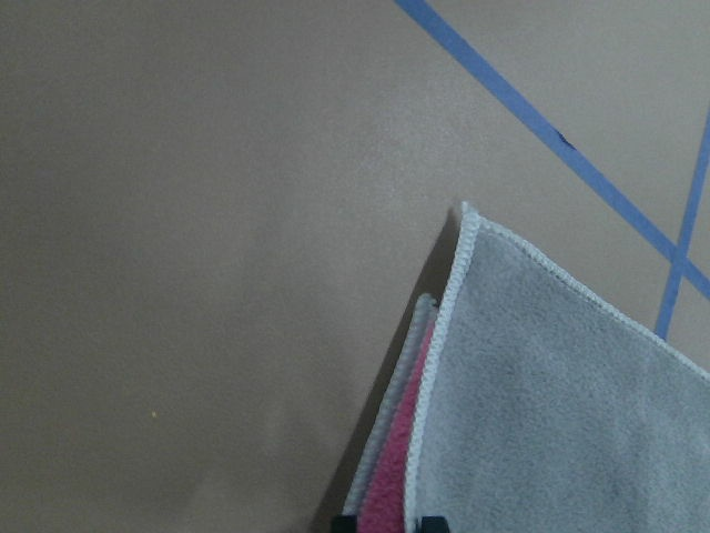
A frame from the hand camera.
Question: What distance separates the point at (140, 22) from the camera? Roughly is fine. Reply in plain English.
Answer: Approximately 15 centimetres.

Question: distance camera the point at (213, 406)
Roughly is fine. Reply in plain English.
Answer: Its depth is about 15 centimetres.

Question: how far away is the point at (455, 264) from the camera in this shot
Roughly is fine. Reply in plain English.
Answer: That's 19 centimetres.

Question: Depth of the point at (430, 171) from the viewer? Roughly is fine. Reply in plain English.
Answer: I'd estimate 19 centimetres.

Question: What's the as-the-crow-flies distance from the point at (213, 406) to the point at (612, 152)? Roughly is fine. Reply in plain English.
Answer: approx 21 centimetres

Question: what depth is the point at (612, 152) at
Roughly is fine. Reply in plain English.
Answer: It's 24 centimetres away.

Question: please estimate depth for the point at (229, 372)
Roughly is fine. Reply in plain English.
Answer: Looks like 15 centimetres.

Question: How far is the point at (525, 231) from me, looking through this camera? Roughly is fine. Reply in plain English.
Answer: About 21 centimetres from the camera.

